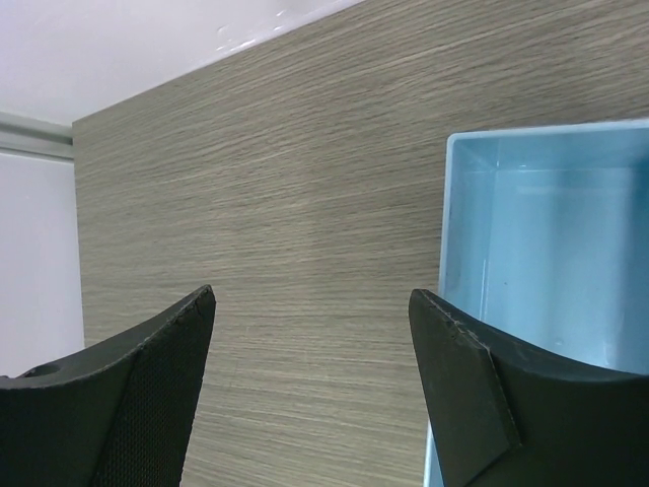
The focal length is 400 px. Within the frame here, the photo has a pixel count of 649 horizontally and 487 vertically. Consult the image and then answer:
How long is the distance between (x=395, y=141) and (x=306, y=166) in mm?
60

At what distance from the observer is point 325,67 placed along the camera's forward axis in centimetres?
24.6

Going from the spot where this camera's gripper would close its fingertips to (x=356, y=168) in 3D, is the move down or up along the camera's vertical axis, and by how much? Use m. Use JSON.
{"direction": "up", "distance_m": 0.064}

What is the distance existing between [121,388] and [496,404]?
74mm

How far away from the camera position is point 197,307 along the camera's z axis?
0.126 meters

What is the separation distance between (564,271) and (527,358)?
0.124 meters

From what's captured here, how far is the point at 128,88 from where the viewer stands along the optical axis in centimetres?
32.8

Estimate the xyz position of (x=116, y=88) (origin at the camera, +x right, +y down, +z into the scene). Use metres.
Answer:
(-0.173, -0.130, 0.327)

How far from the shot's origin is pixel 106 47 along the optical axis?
0.867 feet

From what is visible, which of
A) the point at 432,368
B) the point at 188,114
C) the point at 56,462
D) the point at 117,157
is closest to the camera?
the point at 56,462

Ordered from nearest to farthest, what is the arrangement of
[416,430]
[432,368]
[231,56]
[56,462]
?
[56,462] → [432,368] → [416,430] → [231,56]

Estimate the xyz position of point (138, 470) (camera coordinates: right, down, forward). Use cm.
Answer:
(-4.0, 4.8, 8.4)

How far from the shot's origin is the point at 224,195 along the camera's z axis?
0.952ft

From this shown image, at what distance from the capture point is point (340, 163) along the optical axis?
0.242 metres

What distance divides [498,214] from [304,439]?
185mm

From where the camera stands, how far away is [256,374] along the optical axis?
11.00 inches

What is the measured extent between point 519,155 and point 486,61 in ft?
0.197

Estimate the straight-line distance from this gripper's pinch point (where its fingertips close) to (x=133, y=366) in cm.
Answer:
7.7

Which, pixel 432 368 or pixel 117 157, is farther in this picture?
pixel 117 157

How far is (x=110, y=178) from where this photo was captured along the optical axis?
360 mm

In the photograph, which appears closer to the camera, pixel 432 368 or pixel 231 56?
pixel 432 368

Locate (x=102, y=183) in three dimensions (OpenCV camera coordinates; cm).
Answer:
(-20.6, -5.8, 36.5)

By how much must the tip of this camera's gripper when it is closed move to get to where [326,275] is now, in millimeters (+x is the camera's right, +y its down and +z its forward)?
(4, 0, 99)

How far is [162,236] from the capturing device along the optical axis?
1.067 ft

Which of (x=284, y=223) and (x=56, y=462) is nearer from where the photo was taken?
(x=56, y=462)

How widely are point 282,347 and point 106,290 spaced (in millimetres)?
203

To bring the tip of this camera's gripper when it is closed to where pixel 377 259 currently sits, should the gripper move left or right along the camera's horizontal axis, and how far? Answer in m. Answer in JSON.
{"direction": "right", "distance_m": 0.034}
